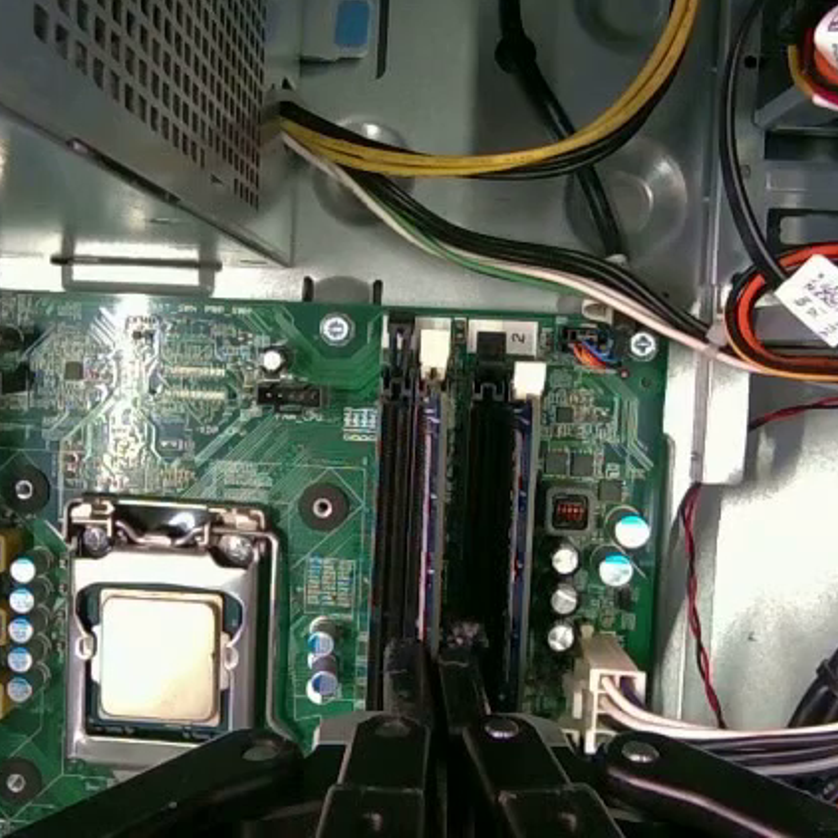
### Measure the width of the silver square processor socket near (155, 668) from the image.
~3.0cm

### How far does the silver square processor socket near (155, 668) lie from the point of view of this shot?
~19.0cm

